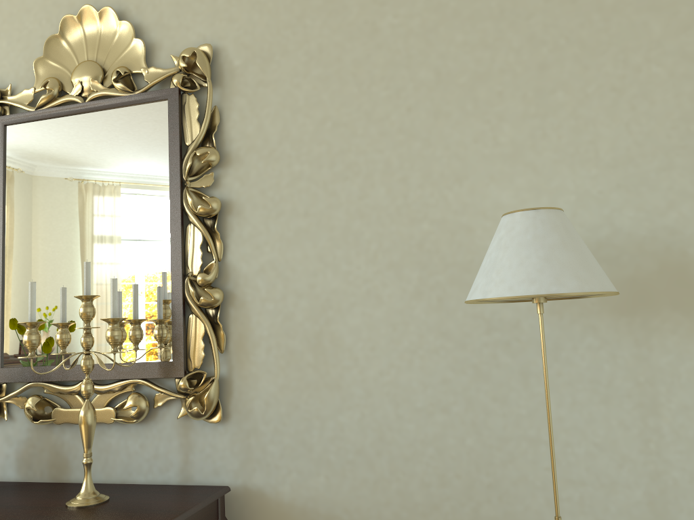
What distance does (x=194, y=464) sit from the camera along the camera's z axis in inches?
82.6

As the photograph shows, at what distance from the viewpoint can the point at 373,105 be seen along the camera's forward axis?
6.73 feet

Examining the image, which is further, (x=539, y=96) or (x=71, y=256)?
(x=71, y=256)

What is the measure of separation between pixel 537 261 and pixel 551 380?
0.56 meters

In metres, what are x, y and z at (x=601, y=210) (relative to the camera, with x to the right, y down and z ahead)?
(0.78, -0.15, 1.83)

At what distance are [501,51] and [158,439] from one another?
1.78 metres

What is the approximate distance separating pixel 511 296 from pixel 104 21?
6.28ft

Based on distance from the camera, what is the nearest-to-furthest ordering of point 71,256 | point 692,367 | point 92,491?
point 692,367 → point 92,491 → point 71,256

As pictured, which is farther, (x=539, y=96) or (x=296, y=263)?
(x=296, y=263)

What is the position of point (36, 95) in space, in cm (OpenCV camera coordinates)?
(-125, -66, 242)

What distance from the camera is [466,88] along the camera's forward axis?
1.98 m

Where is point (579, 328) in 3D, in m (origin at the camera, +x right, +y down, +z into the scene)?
(0.70, 0.21, 1.82)

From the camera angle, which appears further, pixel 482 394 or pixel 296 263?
pixel 296 263

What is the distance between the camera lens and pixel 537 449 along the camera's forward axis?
5.96 ft

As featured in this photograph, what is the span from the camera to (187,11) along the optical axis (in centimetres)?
228

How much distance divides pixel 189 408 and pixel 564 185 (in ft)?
4.71

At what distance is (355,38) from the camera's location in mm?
2092

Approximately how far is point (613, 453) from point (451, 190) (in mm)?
930

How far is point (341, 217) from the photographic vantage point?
2044 mm

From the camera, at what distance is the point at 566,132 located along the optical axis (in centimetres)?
188

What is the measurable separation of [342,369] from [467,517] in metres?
0.59

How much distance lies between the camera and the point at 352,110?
2.07 metres

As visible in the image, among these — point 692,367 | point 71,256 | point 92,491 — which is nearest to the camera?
point 692,367
